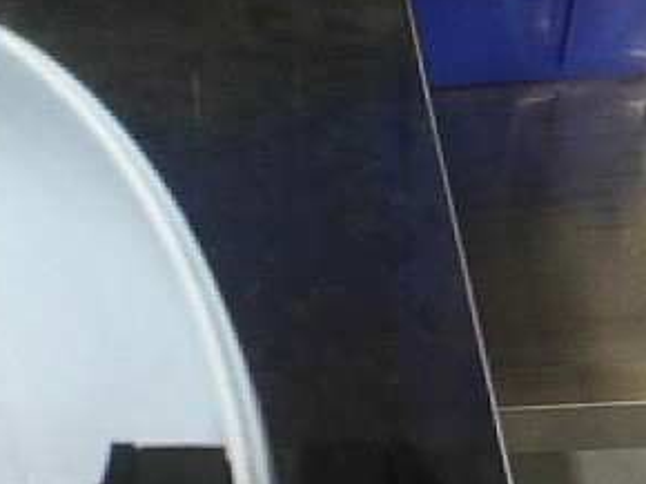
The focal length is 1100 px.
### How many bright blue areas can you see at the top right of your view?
I can see one bright blue area there.

### Tell me: the spot at (36, 398) or the spot at (301, 103), which is nearer the camera? Tell me briefly.
The spot at (36, 398), by the look of it.

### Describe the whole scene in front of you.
A large pale, light blue-grey shape with a curved, bright rim fills the left side, with a small dark blocky shape at the bottom overlapping it. The middle is a dark, slightly bluish surface, bordered on the right by a thin pale slanted line. Beyond that line is a brownish-grey, slightly reflective surface with a bright blue object at the top.

### Q: distance between the spot at (36, 398) and the spot at (301, 103)? Tell me briefly.
~31.3 centimeters

### Judging by depth only, is the spot at (509, 21) nearer to the viewer than the spot at (148, 148)? Write 1 for yes and 0 for no.
0

### Quick one: depth of the spot at (504, 210)? Tell me briefly.
105.9 centimeters or so.

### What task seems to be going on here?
No clear task is visible

